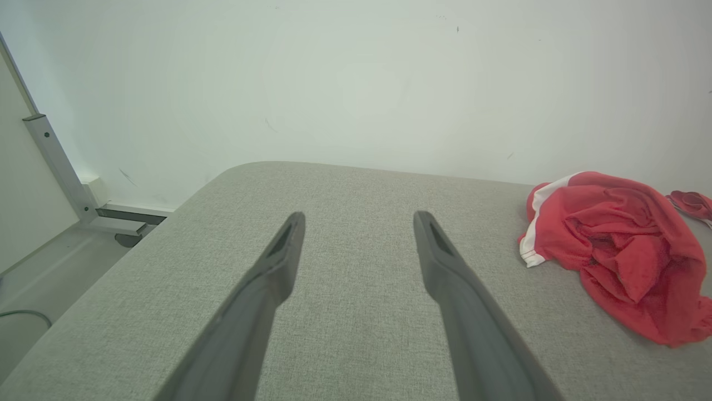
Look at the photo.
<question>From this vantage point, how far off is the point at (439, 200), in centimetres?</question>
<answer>roughly 41.8 centimetres</answer>
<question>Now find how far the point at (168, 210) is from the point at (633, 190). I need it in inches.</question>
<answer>roughly 40.9 inches</answer>
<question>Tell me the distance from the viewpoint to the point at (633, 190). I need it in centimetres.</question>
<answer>roughly 27.2 centimetres</answer>
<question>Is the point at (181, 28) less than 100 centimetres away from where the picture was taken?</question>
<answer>yes</answer>
